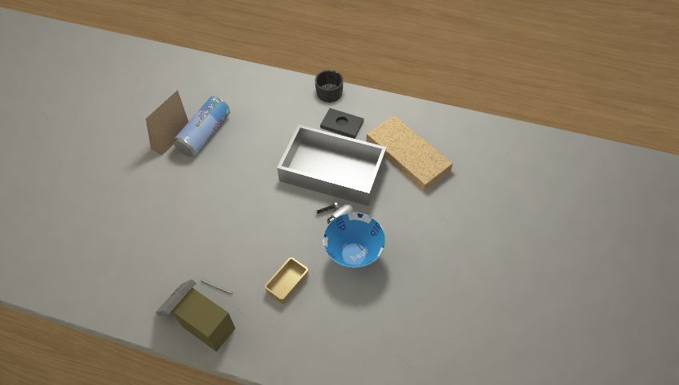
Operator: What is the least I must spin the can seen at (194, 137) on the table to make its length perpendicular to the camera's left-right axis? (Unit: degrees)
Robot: Approximately 29°
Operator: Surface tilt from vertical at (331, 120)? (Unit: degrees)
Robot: Approximately 90°
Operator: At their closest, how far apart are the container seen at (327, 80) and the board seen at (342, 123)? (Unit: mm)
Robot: Approximately 23 mm
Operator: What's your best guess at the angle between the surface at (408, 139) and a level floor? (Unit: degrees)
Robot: Approximately 0°
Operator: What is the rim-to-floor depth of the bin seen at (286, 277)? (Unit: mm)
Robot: Approximately 17 mm
